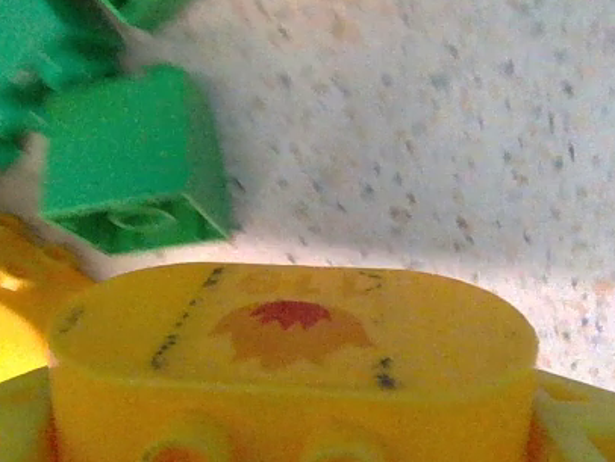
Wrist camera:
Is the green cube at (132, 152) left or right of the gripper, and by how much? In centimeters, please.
3.1 centimeters to the left

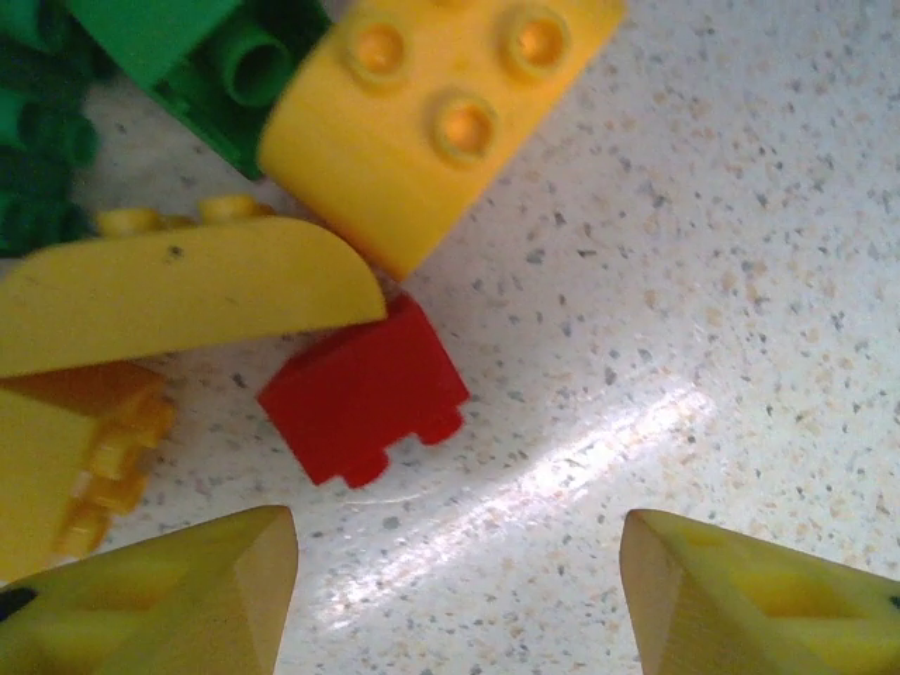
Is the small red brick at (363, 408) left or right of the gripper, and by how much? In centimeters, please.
1.6 centimeters to the left

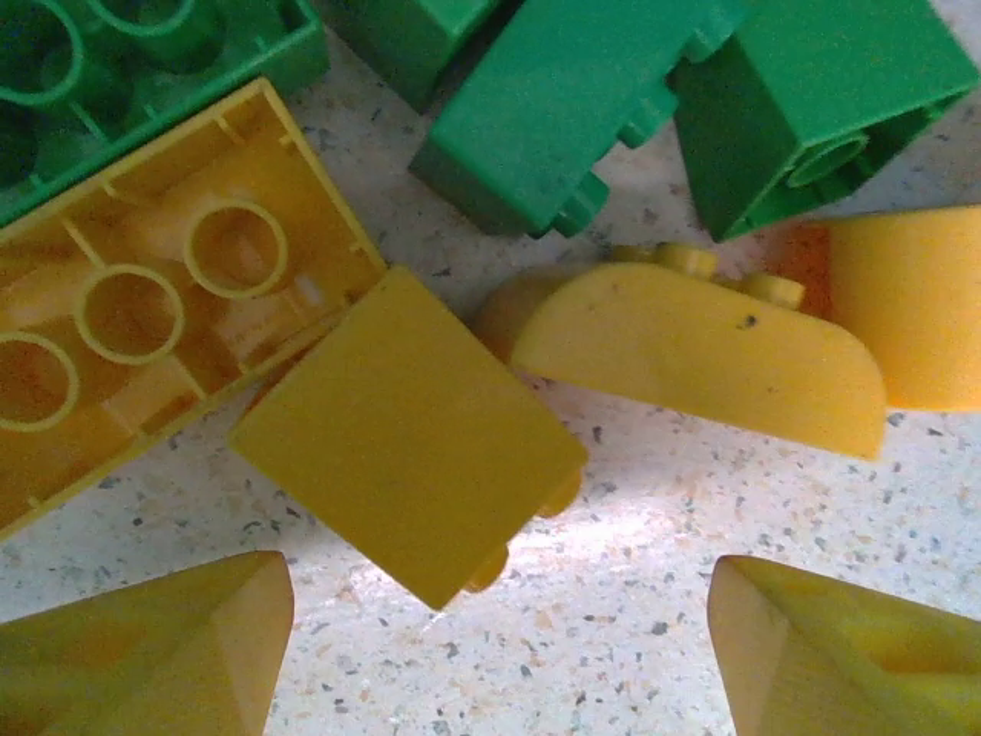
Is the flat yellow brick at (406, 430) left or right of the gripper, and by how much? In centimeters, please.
1.2 centimeters to the left

